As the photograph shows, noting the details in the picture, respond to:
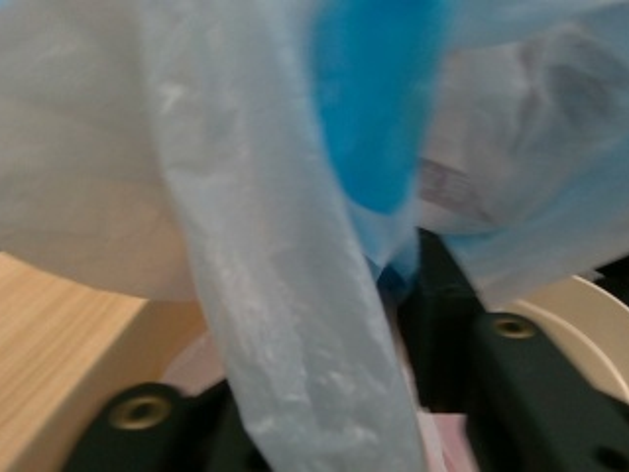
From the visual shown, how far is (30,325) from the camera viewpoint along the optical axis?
0.41 metres

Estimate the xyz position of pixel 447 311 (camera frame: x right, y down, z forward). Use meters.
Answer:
(0.023, 0.013, 0.074)

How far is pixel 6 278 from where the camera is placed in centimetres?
43.6

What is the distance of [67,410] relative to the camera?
36.6 centimetres

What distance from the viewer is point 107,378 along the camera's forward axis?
0.39 meters

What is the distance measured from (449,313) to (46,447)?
38.9 centimetres

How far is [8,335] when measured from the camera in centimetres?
39.9

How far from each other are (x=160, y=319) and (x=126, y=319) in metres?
0.03

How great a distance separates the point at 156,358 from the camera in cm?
41.2

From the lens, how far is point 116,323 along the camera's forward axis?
42.9 cm

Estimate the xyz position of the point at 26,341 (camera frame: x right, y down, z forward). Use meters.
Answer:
(-0.261, 0.096, 0.399)

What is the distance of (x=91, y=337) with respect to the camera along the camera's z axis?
415 millimetres

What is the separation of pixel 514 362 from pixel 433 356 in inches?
0.69

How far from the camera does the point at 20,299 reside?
1.396 feet

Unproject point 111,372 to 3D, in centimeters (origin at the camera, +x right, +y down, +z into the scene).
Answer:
(-18.4, 12.4, 39.5)
